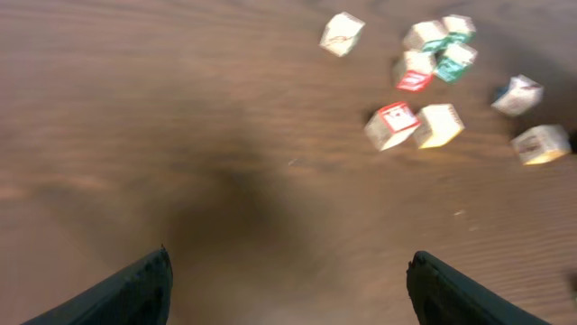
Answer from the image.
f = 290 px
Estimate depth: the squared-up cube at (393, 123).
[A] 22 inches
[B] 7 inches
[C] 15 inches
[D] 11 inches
D

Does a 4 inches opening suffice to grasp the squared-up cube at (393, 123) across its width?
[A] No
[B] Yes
B

